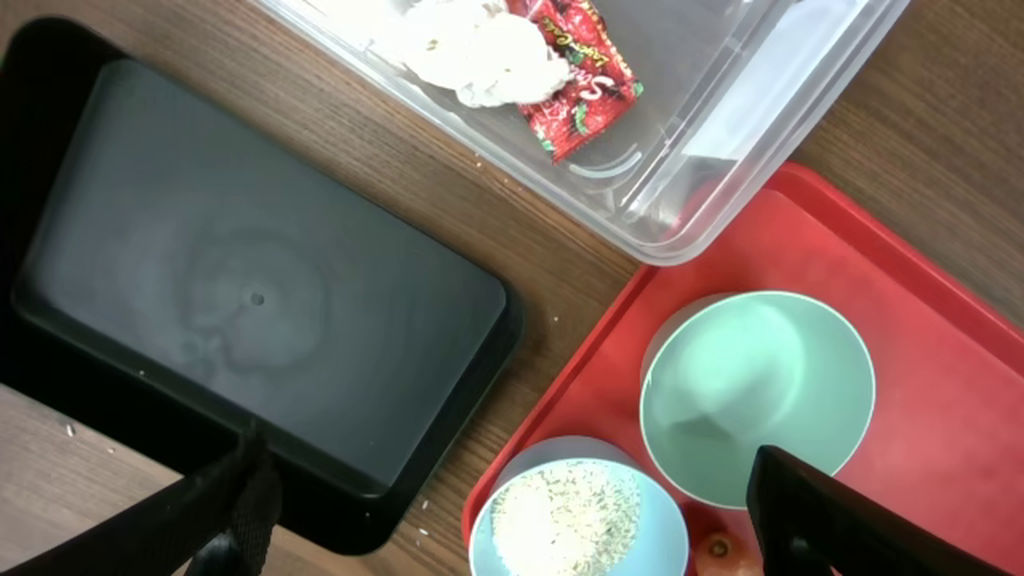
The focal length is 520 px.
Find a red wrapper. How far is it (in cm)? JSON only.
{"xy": [596, 98], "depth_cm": 25.2}
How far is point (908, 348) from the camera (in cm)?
30.6
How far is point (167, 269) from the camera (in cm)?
29.4
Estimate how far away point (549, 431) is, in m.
0.32
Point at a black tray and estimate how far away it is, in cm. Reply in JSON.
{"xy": [360, 391], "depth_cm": 31.1}
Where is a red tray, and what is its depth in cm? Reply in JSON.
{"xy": [936, 464], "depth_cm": 32.3}
